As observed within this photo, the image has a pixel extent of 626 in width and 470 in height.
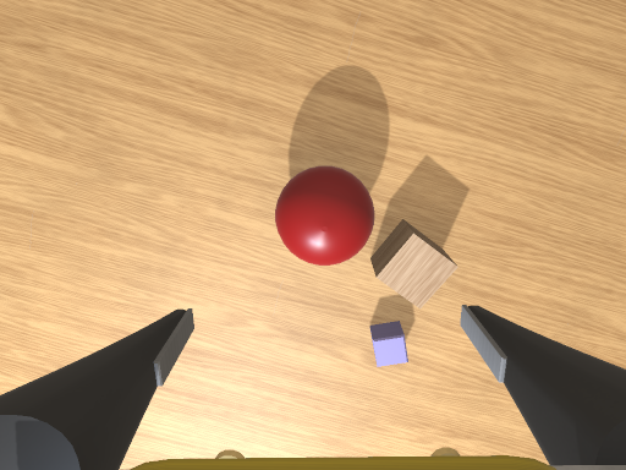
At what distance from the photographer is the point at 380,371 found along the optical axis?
0.348 meters

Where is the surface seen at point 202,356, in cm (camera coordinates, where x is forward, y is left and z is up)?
(34.9, 9.4, -10.3)

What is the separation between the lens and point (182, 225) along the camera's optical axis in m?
0.317

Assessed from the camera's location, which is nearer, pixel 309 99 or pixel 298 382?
pixel 309 99

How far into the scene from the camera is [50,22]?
0.279 m

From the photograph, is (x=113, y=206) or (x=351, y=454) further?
(x=351, y=454)

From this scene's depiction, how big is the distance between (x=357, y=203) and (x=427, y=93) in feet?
0.330

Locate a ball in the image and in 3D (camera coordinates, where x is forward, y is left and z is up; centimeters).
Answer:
(324, 216), at (24.4, -0.7, 1.1)

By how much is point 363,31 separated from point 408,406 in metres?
0.301

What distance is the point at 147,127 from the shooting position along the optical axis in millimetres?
297

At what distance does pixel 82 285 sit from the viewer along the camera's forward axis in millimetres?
334

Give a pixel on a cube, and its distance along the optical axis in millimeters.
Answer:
[389,343], 313 millimeters

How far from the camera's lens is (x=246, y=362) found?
0.349 metres

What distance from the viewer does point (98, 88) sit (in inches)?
11.43

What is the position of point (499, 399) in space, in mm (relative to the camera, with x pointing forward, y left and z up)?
(352, -160, -141)

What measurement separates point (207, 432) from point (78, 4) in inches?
13.86

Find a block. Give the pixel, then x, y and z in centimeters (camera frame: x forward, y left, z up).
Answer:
(412,264), at (27.9, -6.8, -2.0)

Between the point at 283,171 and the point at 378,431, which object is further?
the point at 378,431

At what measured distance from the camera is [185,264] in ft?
1.069

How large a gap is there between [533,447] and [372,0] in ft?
1.275
